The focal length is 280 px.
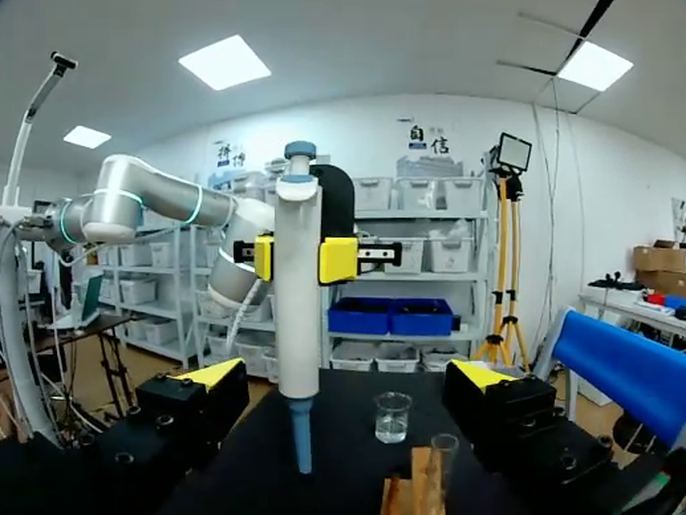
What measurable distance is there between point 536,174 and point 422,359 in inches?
78.15

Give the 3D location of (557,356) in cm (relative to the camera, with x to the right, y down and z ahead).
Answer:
(29.2, 13.2, 27.9)

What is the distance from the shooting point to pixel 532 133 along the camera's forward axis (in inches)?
82.01

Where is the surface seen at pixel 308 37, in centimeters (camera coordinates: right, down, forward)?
(-25.5, -158.2, 154.8)

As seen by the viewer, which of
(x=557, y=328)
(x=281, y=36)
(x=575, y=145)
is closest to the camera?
(x=557, y=328)

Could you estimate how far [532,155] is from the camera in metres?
2.095

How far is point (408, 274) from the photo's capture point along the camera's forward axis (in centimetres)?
178.6

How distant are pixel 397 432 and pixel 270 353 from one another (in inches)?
69.31

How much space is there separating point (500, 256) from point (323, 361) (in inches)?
56.41

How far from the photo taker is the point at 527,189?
6.954 ft

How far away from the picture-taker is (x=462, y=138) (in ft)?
7.324

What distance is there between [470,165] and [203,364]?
9.909 feet

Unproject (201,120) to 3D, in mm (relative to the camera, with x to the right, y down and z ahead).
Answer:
(-1632, -1585, 2642)

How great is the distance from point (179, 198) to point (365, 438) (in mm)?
646

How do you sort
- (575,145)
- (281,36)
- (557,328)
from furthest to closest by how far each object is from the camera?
(575,145) > (281,36) > (557,328)

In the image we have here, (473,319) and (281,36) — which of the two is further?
(473,319)

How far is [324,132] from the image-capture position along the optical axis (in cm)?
248.3

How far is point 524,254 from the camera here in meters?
2.138

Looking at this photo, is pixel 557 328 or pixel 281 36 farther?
pixel 281 36

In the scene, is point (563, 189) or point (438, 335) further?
point (563, 189)

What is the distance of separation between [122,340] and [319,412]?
3293 millimetres

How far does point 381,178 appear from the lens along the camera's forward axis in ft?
6.004

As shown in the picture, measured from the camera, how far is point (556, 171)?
79.58 inches
